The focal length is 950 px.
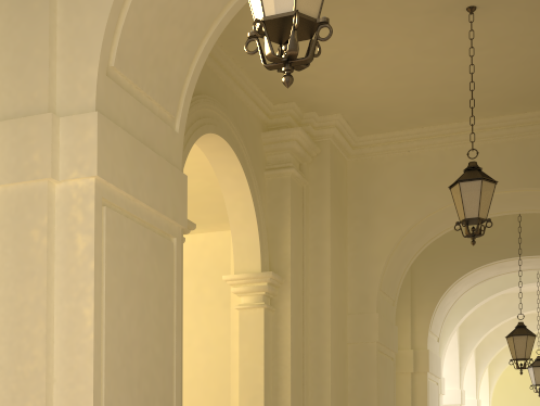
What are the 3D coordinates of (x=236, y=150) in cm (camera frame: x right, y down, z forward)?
(-41, -62, 1213)

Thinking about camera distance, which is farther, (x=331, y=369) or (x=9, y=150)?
(x=331, y=369)

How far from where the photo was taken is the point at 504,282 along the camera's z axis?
76.8 feet

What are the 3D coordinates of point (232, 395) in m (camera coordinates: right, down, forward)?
(-0.48, 2.56, 12.72)

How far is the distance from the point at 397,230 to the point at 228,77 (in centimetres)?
380

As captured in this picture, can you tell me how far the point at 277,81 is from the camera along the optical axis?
12.8 m

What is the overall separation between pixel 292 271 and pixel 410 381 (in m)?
6.19

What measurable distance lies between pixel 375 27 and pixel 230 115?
1.94 metres

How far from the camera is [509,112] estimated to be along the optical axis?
1405 centimetres

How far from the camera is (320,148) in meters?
14.1

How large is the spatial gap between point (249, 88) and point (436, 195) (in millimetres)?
3390

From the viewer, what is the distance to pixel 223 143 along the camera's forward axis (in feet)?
38.9

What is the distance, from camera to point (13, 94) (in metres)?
6.59

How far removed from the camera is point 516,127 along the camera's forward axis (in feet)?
46.5

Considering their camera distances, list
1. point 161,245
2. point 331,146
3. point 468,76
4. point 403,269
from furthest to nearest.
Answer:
point 403,269 → point 331,146 → point 468,76 → point 161,245

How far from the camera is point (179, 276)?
24.5ft

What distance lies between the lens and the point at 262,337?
12.4 metres

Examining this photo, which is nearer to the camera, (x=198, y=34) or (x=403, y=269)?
(x=198, y=34)

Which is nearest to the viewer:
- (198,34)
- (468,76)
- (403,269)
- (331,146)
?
(198,34)

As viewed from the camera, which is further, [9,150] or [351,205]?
[351,205]

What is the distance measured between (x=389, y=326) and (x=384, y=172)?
7.58 ft

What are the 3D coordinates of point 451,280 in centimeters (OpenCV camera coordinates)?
(343, 148, 1853)

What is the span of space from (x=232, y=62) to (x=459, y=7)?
2.67 metres
